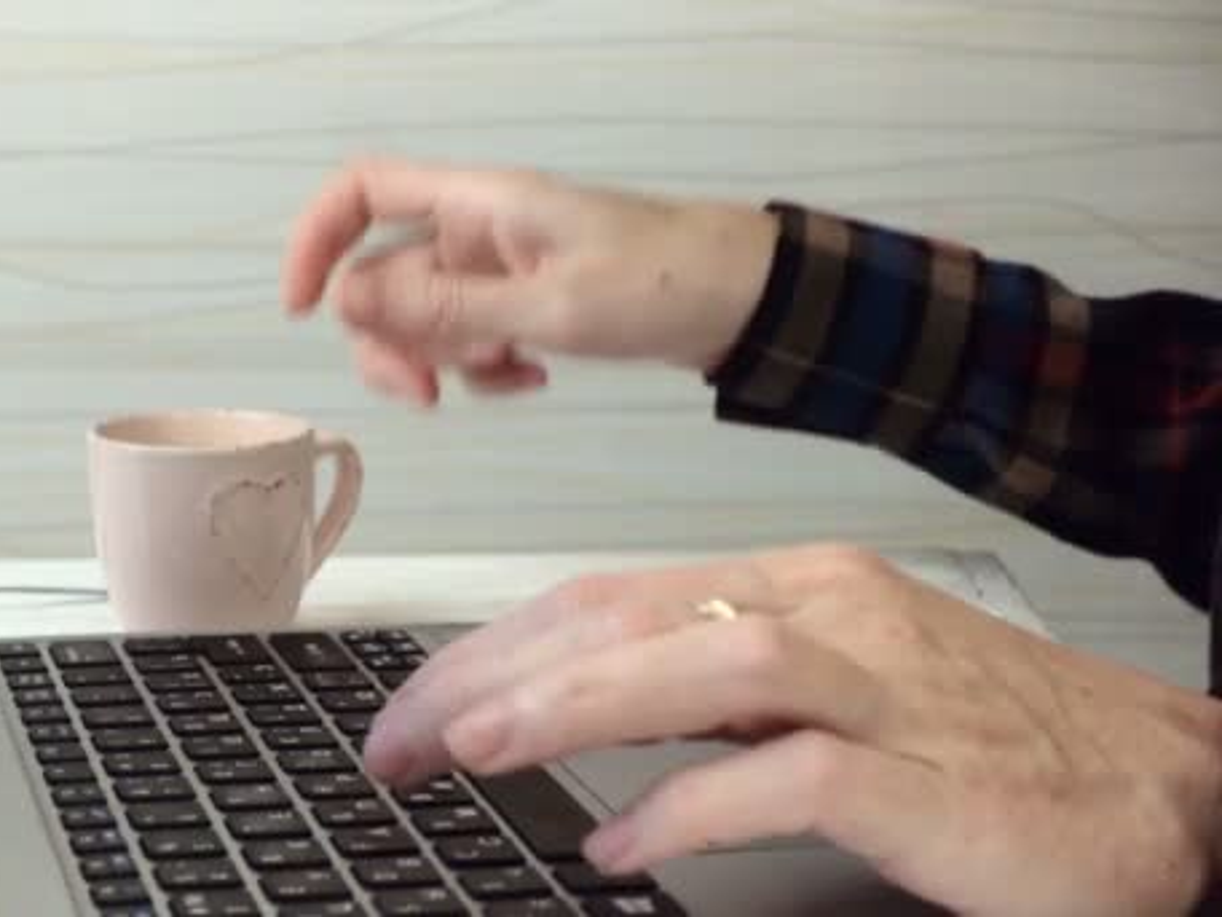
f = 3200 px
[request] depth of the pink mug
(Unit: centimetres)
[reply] ~116.3 cm
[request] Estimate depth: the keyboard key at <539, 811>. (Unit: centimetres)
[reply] ~91.5 cm
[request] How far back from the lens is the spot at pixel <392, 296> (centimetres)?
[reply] ~108.8 cm
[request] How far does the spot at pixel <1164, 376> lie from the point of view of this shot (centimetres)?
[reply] ~122.1 cm
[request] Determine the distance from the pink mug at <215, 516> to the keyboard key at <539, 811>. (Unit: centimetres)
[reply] ~28.2 cm
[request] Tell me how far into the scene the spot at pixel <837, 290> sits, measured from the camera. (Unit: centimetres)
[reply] ~118.7 cm
